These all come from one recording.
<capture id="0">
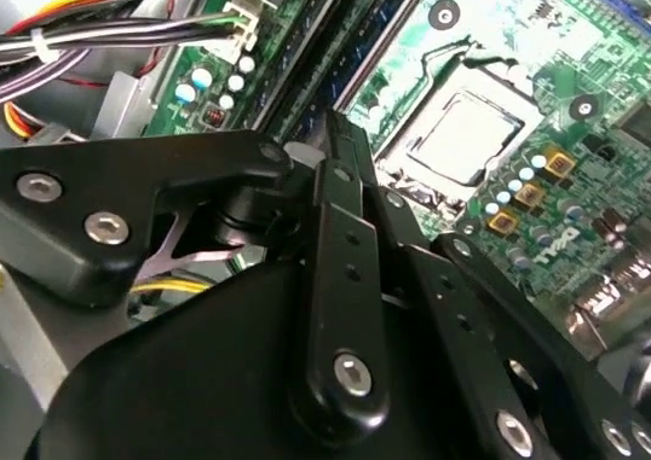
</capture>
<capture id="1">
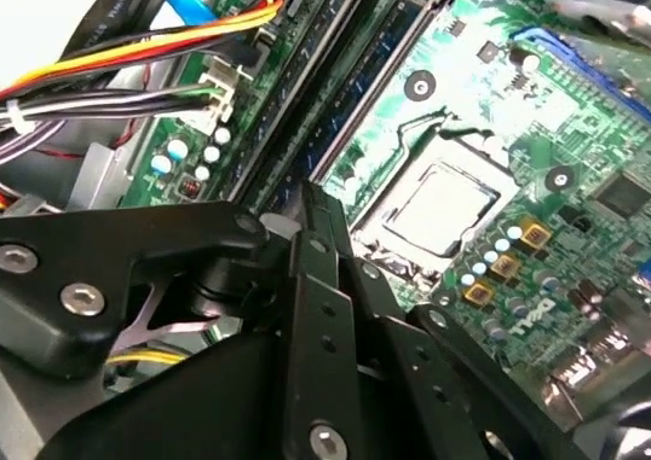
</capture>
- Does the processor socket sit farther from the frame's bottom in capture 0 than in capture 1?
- Yes
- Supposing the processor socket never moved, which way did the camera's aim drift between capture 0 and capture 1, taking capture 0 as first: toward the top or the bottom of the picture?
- The top
